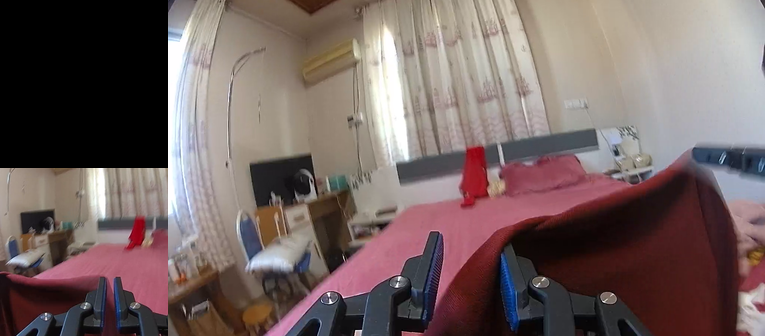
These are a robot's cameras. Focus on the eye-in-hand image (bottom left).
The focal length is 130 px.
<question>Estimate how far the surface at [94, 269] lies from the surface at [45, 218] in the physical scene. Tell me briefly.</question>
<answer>Somewhere around 152 cm.</answer>
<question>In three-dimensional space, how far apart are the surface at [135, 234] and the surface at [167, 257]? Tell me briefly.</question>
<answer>Approximately 60 cm.</answer>
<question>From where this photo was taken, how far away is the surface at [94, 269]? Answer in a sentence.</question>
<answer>The camera is 107 cm from the surface at [94, 269].</answer>
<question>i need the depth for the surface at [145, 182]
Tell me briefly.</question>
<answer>Around 146 cm.</answer>
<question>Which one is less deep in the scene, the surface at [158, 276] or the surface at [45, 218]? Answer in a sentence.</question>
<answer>The surface at [158, 276] is closer to the camera.</answer>
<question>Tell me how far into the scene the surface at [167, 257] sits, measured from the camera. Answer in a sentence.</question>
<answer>It's about 105 cm away.</answer>
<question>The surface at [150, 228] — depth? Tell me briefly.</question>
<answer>Approximately 153 cm.</answer>
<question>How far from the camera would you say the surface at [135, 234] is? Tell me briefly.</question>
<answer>Maybe 156 cm.</answer>
